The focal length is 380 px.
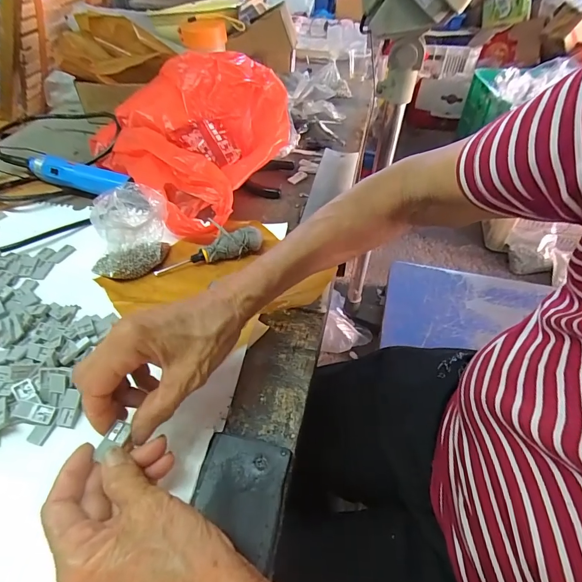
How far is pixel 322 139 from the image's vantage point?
648 millimetres

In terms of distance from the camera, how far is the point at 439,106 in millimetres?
2286

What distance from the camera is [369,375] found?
0.446 m

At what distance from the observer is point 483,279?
4.044ft

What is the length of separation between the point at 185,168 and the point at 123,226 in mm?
155

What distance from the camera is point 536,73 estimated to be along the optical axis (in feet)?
5.901

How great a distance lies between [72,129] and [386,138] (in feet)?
2.021

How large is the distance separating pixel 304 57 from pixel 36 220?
0.872 metres

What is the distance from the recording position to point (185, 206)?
46.9cm

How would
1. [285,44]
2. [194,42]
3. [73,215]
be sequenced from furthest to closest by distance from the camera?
1. [285,44]
2. [194,42]
3. [73,215]

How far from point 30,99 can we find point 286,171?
117.8 cm

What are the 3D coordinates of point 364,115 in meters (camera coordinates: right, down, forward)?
(0.138, -0.329, 0.736)

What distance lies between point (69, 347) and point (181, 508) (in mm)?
200

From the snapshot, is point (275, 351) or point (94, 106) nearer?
point (275, 351)

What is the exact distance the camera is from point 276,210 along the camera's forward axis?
500 millimetres

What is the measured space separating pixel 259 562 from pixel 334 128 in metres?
0.652

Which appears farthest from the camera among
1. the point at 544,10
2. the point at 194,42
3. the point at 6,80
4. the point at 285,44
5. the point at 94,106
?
the point at 544,10

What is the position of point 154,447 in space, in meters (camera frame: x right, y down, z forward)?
(-0.089, 0.101, 0.237)

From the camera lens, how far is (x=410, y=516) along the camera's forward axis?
13.22 inches

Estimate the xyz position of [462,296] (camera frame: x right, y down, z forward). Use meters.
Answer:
(0.518, 0.021, 1.174)

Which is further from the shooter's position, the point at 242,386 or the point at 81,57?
the point at 81,57

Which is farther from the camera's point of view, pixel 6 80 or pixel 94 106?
pixel 6 80

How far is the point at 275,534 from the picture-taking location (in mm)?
227
